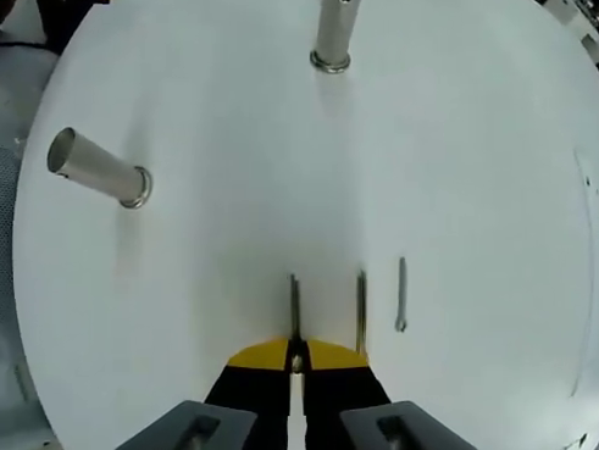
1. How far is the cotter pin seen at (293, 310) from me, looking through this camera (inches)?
About 4.8 in
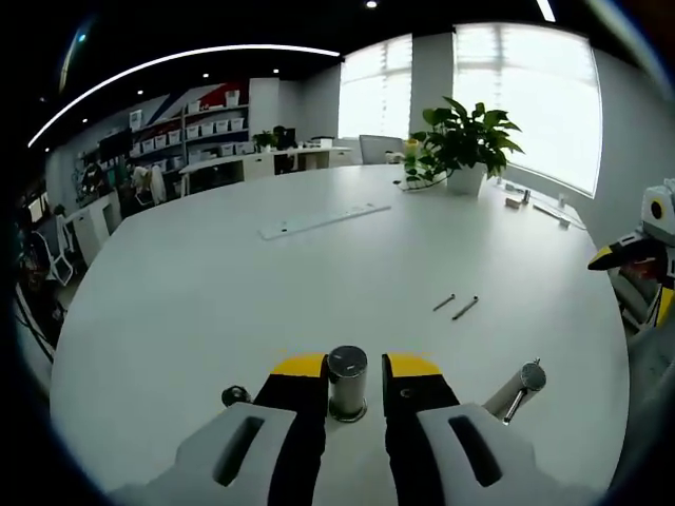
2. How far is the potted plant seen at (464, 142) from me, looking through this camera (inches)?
About 23.9 in
